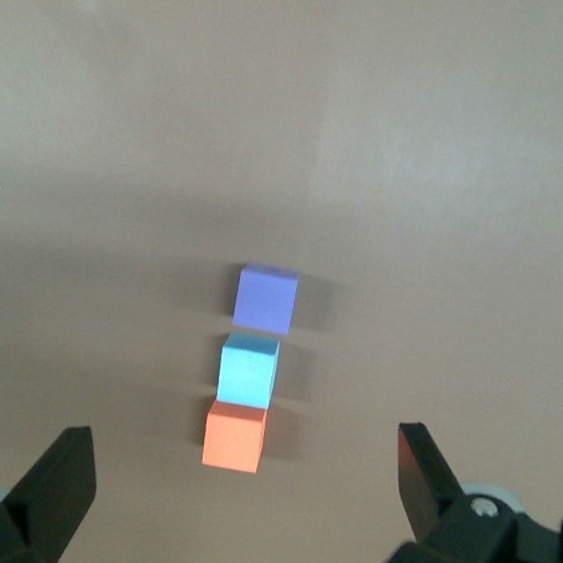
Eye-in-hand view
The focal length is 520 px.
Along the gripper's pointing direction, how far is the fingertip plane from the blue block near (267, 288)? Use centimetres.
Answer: About 38.4 centimetres
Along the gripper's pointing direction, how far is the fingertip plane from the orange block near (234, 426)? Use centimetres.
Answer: About 39.1 centimetres
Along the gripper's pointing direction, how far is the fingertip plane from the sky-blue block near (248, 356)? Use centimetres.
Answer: About 39.6 centimetres
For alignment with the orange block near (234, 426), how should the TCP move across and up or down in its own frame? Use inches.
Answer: Left 1.5 inches / down 7.4 inches
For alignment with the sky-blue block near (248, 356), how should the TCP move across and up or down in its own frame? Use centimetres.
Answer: Left 2.1 centimetres / down 11.0 centimetres
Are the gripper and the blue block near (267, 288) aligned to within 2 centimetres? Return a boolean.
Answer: False
